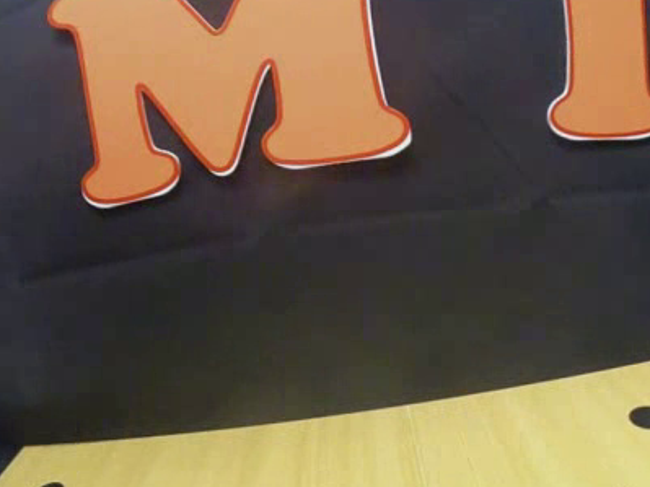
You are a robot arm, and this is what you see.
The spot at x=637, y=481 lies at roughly 41.5 centimetres from the camera.
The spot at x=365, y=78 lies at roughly 51.0 centimetres from the camera.
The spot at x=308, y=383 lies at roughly 64.3 centimetres from the camera.
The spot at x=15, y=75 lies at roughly 51.2 centimetres from the camera.
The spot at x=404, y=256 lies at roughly 57.8 centimetres from the camera.
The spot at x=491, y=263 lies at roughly 57.8 centimetres from the camera.
